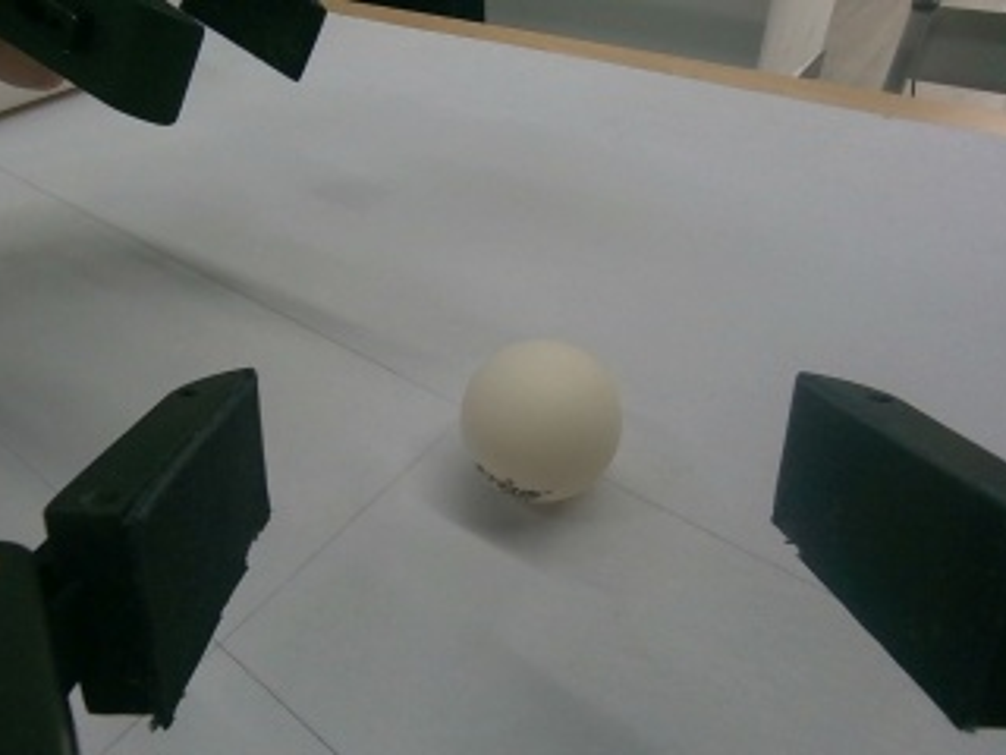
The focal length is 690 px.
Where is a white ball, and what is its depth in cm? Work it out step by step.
Location: (539, 397)
Opposite edges: (542, 341), (542, 501)
Size in the image = 501 − 341 = 160 px
Actual size ≈ 3.8 cm
Depth = focal length × actual size / size in the image = 690 × 3.8 / 160 = 16.4 cm
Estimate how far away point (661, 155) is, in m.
0.328
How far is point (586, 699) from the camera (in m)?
0.141
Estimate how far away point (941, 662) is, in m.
0.070
